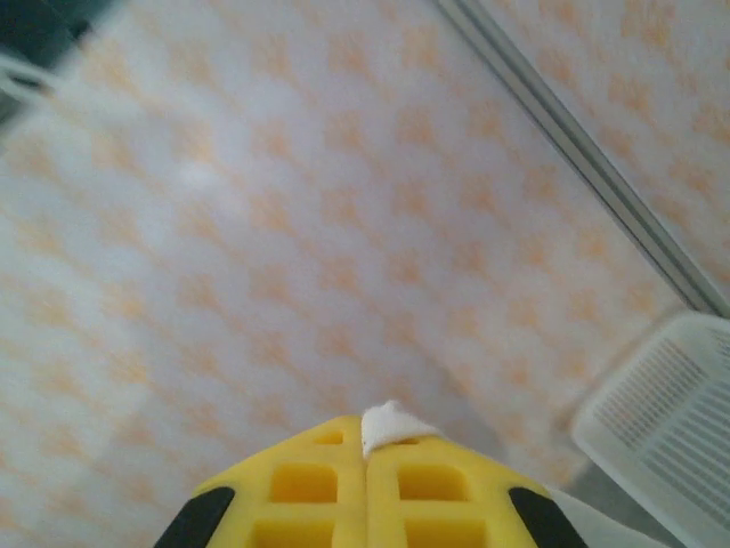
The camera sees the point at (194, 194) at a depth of 22 inches.
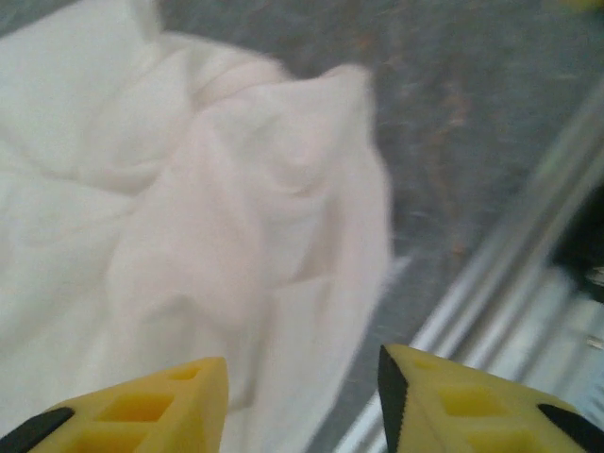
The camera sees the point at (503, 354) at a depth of 11 inches.
